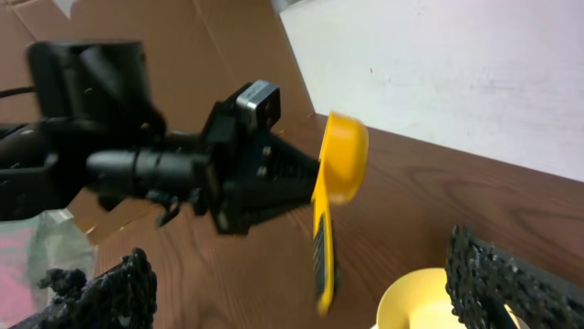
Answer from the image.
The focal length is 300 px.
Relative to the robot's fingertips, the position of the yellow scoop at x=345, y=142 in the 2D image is higher.
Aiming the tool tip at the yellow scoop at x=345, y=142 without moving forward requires 3.4 centimetres to the right and 0.8 centimetres up.
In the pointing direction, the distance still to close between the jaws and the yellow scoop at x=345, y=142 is 9.7 centimetres.
